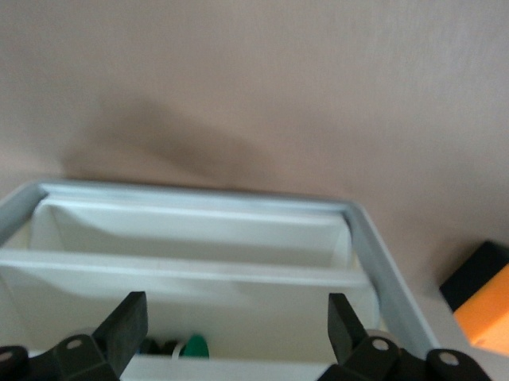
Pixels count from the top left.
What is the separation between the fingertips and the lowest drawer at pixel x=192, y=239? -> About 0.122 m
